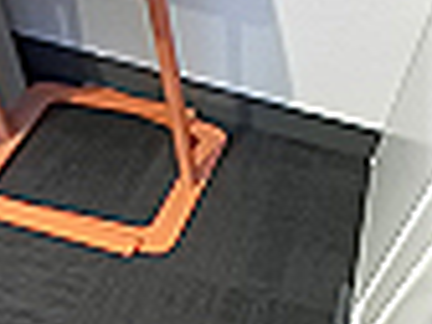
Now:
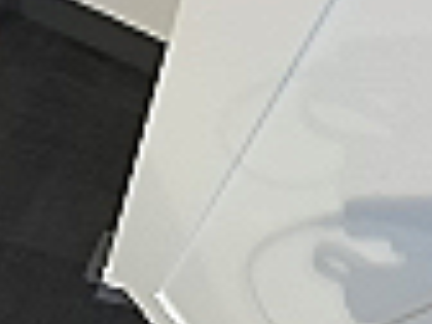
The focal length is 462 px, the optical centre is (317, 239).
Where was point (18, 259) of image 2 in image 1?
[286, 313]
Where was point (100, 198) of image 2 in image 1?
[333, 258]
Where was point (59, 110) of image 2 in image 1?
[290, 194]
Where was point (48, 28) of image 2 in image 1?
[270, 133]
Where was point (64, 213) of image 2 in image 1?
[310, 274]
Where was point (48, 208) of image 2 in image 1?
[299, 271]
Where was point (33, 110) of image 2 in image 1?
[273, 197]
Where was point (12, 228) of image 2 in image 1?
[278, 289]
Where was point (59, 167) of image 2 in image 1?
[299, 238]
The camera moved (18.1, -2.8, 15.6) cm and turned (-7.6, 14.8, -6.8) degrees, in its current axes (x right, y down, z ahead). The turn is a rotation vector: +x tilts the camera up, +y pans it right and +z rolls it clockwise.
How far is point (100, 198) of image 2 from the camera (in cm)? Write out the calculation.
In image 1: (333, 258)
Lens distortion: small
Corrected for the turn = (333, 258) rotated by (7.6, -14.8, 6.8) degrees = (213, 191)
Disparity in x = 213 - 100 = 113 px
Pixels from centre = 213 - 317 = -104 px
Depth = (focal length * move right - pixels from centre * move ahead) / disparity = (462 * 18.1 - (-104) * 15.6) / 113 = (8362.2 - (-1622.4)) / 113 = 9984.6 / 113 = 88.4 cm
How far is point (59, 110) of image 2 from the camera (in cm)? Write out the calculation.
In image 1: (290, 194)
Lens distortion: small
Corrected for the turn = (290, 194) rotated by (7.6, -14.8, 6.8) degrees = (174, 116)
Disparity in x = 174 - 59 = 115 px
Pixels from centre = 174 - 317 = -143 px
Depth = (focal length * move right - pixels from centre * move ahead) / disparity = (462 * 18.1 - (-143) * 15.6) / 115 = (8362.2 - (-2230.8)) / 115 = 10593 / 115 = 92.1 cm
